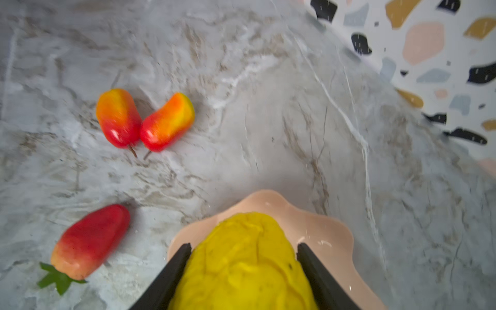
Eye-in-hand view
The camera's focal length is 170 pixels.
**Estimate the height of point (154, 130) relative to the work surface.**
4.1 centimeters.

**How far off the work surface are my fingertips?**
15.6 centimeters.

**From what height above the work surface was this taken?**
25.8 centimeters.

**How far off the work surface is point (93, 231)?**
3.8 centimeters.

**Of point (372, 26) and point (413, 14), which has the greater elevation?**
Point (413, 14).

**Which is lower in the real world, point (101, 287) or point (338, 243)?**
Point (101, 287).

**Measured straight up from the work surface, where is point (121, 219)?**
2.1 centimeters.

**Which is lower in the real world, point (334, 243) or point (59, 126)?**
Point (59, 126).

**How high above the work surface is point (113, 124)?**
4.0 centimeters.

